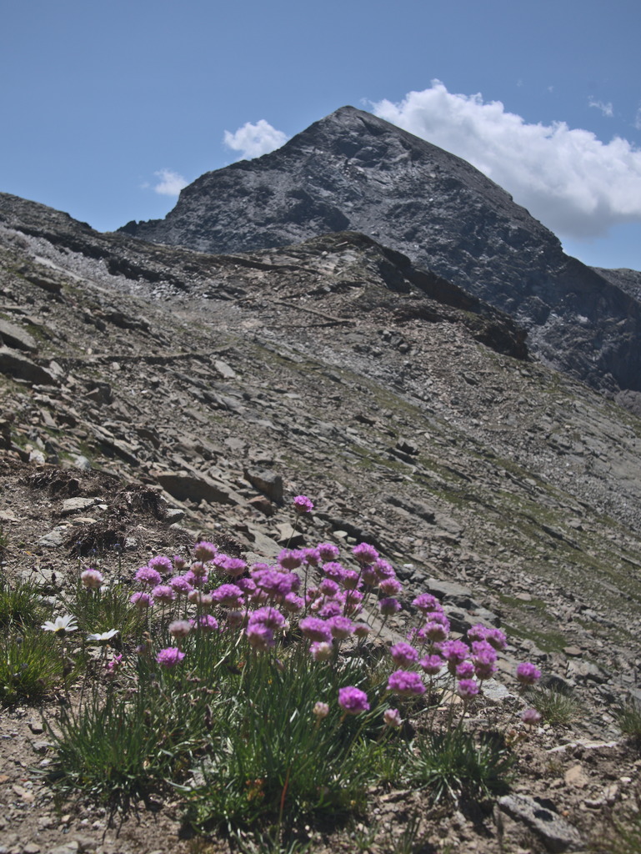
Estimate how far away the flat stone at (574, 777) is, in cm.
374.6
